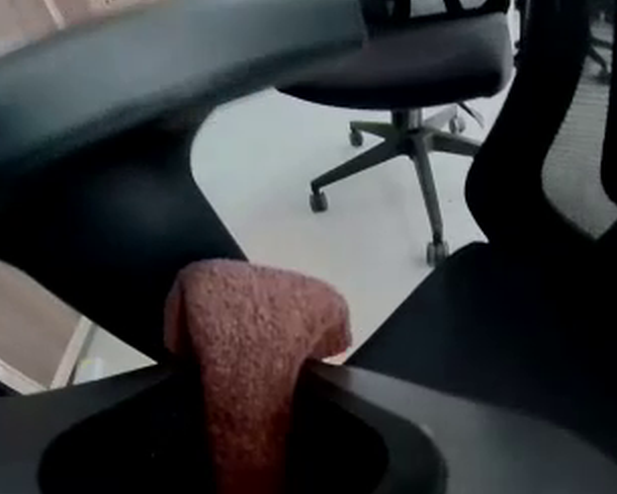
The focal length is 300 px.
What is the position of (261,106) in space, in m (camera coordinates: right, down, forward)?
(-0.272, -0.872, 1.744)

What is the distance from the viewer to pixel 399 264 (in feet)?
2.586

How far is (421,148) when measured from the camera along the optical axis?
2.712 ft

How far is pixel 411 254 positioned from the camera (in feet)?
2.623

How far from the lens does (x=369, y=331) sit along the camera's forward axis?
2.279 feet

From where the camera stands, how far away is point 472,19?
623mm

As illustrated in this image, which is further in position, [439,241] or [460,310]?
[439,241]

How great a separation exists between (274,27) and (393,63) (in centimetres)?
55.6

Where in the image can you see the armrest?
[69,100]

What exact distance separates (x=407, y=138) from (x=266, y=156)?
2.174ft

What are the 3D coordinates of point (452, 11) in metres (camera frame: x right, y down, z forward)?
(0.436, -0.640, 0.691)

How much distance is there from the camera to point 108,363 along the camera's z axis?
2.320 feet

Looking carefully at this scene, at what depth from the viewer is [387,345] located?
7.30 inches

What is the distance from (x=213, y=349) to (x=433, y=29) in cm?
83.5

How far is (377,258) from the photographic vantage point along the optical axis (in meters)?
0.817

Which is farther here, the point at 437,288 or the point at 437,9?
the point at 437,9

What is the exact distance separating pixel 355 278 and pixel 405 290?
128 millimetres

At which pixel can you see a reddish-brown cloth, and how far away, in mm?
(251, 373), 83 mm

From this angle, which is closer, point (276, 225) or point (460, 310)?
point (460, 310)
